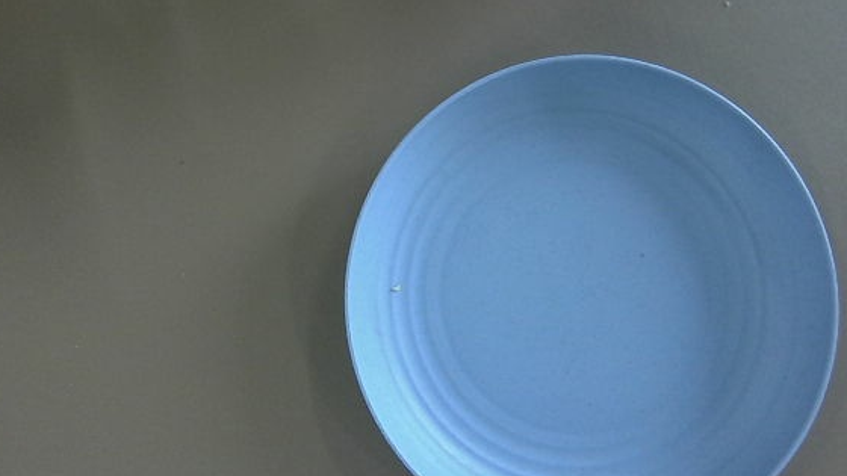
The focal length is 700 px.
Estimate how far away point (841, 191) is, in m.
0.35
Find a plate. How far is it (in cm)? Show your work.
Pixel: (593, 280)
Edges: (347, 303), (837, 303)
Apparent size = 837 − 347 = 490 px
Physical size ≈ 22.9 cm
Distance = focal length × physical size / apparent size = 700 × 22.9 / 490 = 32.7 cm
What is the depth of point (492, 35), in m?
0.36
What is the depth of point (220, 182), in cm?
35.0
